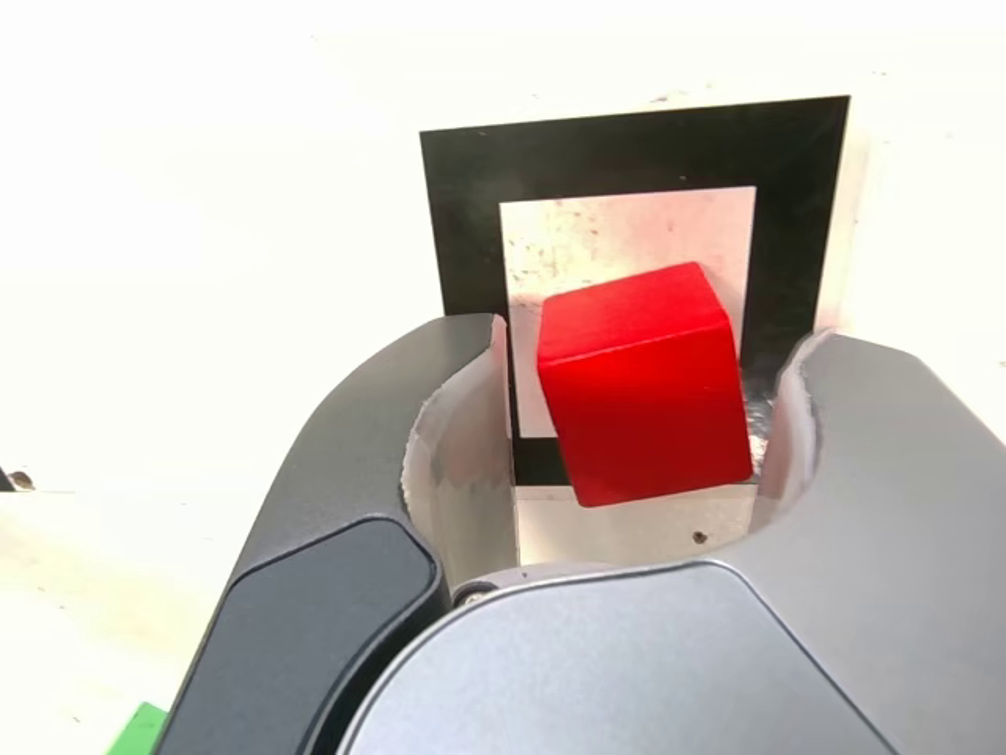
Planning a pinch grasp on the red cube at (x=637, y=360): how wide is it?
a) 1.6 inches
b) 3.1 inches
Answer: a)
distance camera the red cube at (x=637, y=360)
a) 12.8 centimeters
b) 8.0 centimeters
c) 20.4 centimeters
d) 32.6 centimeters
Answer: a)
